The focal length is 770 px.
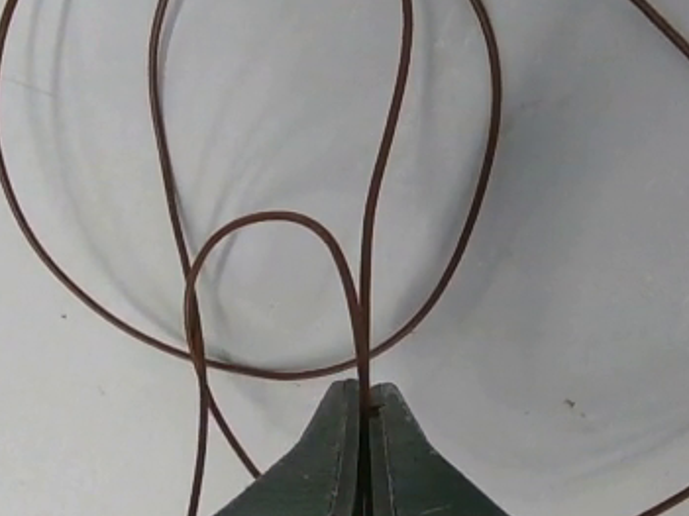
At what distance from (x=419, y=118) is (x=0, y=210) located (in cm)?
11.2

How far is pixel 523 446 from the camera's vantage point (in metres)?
0.18

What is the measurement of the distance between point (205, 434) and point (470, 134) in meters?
0.10

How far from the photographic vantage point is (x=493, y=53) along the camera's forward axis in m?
0.16

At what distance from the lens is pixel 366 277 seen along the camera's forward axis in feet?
0.57

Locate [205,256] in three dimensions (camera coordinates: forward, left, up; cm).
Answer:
(18.8, 3.4, 0.0)

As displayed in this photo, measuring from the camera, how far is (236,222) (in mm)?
183

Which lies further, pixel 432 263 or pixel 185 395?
pixel 185 395

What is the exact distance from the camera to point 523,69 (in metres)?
0.16

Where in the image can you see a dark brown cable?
(403, 32)

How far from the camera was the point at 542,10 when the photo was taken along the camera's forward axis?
0.15 meters

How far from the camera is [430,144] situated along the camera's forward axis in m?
0.17

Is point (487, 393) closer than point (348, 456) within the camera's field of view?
No

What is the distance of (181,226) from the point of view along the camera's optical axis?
0.614 ft

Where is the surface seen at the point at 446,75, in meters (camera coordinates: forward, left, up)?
(0.160, -0.021, 0.037)

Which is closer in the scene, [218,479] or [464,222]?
[464,222]

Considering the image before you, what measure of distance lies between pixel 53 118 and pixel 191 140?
0.04 meters
